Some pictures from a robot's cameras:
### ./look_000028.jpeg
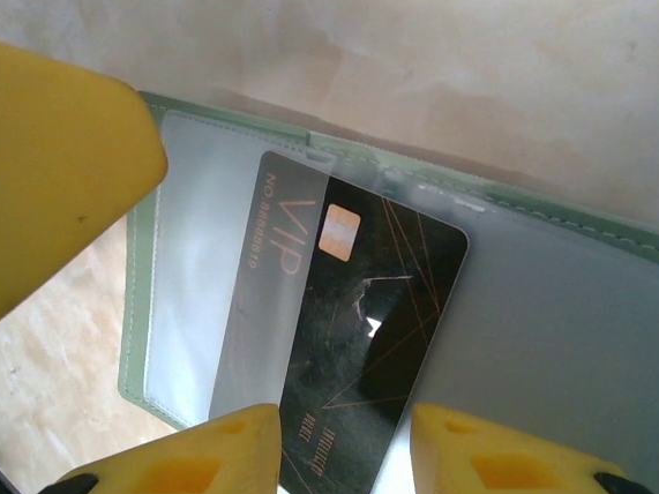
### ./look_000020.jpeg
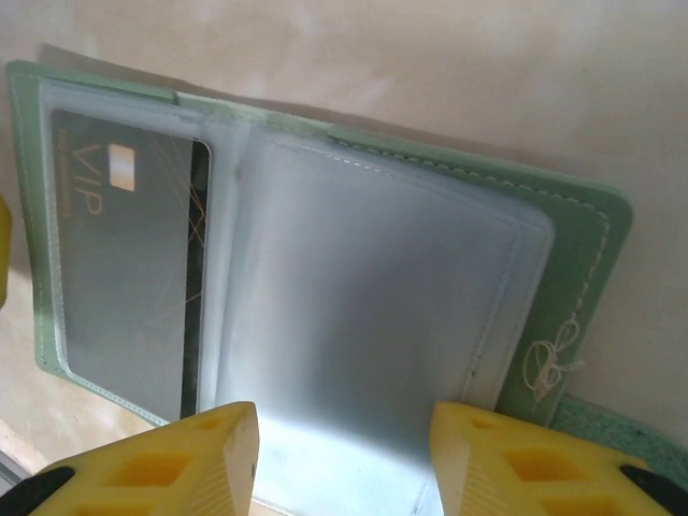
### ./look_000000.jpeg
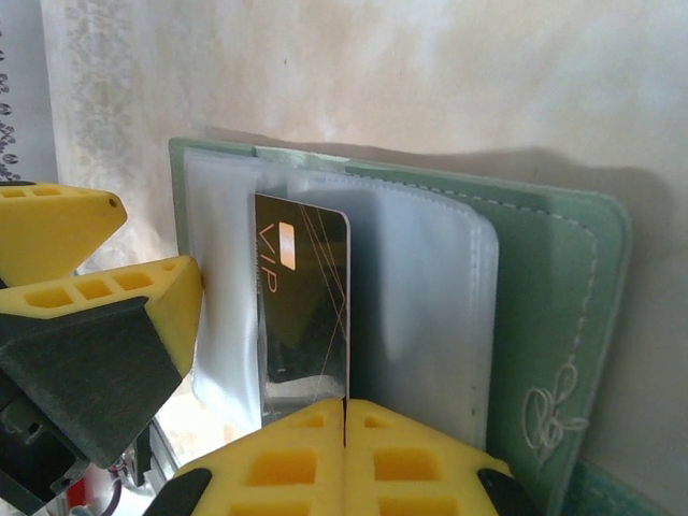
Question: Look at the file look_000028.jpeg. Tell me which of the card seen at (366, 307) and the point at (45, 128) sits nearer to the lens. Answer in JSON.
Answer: {"answer": "point at (45, 128)"}

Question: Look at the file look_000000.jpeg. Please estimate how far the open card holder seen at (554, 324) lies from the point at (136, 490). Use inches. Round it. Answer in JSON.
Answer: {"answer_in": 16}

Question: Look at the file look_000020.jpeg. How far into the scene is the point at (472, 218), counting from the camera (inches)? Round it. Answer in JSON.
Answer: {"answer_in": 3}

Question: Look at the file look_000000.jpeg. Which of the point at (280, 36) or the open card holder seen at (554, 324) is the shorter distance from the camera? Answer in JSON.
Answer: {"answer": "open card holder seen at (554, 324)"}

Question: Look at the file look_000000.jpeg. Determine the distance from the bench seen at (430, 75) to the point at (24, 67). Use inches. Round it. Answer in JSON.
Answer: {"answer_in": 24}

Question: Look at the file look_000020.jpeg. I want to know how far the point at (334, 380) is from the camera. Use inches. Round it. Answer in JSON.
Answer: {"answer_in": 4}

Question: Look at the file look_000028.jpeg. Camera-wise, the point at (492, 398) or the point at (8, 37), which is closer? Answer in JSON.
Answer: {"answer": "point at (492, 398)"}

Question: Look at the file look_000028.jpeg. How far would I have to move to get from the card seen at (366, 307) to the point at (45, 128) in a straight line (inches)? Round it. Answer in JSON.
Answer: {"answer_in": 3}

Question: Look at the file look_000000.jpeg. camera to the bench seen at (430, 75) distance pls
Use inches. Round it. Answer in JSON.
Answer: {"answer_in": 3}

